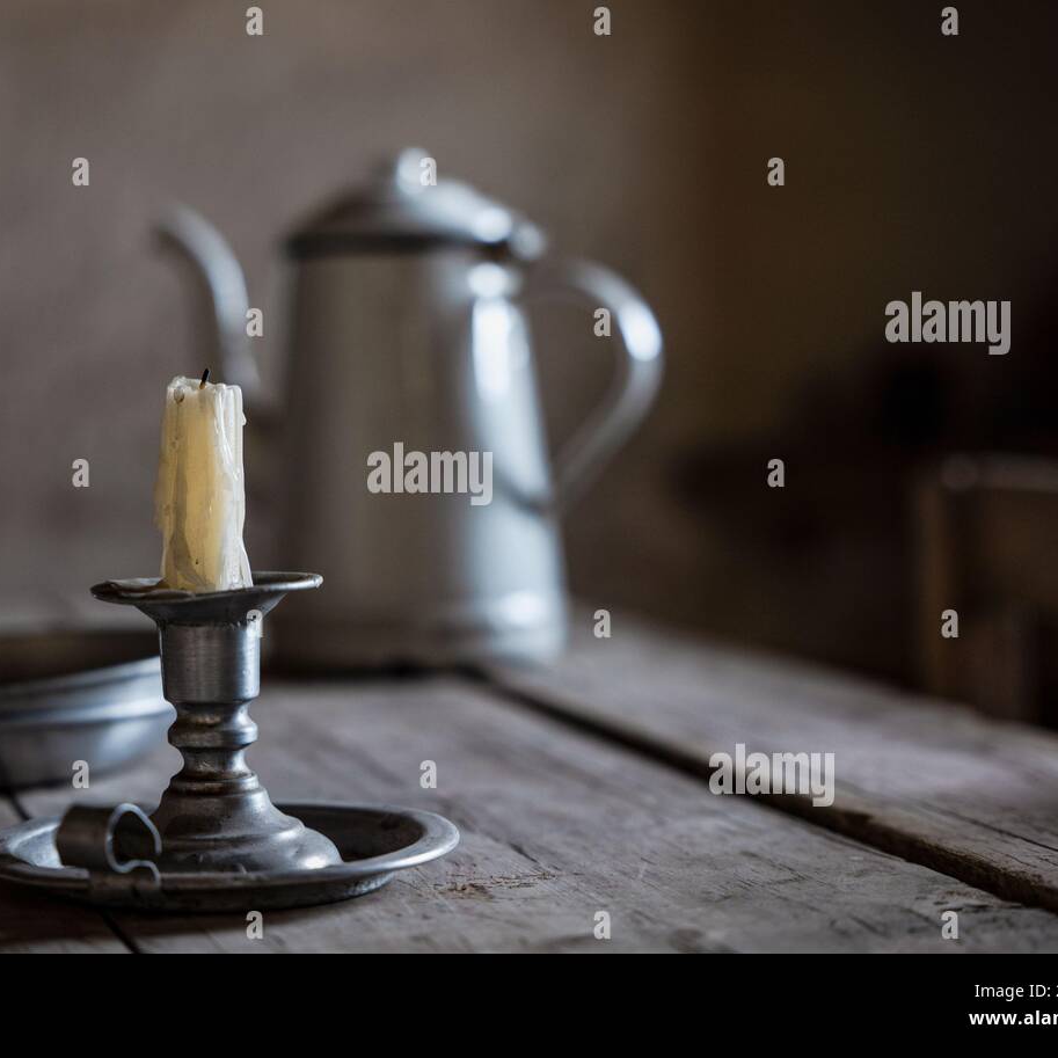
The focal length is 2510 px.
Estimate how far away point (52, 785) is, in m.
0.888
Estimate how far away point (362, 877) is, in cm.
69.0
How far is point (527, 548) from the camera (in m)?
1.208
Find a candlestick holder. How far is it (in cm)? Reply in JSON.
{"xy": [214, 790], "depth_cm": 70.9}
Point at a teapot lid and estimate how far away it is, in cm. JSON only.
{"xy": [414, 214], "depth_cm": 121.1}
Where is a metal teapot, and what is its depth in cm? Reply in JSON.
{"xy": [421, 417], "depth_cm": 119.2}
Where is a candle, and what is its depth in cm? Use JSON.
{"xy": [202, 487], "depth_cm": 68.8}
